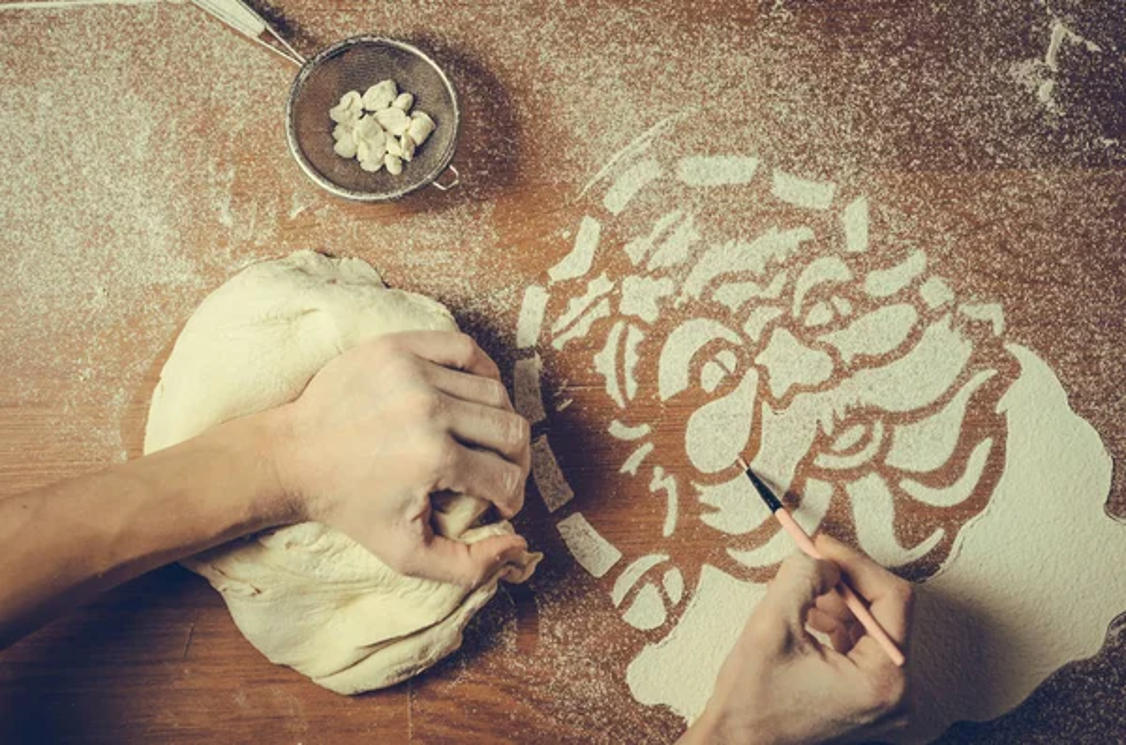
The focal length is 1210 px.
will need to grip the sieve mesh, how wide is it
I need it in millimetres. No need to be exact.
about 86 mm

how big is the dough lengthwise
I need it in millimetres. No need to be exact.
about 217 mm

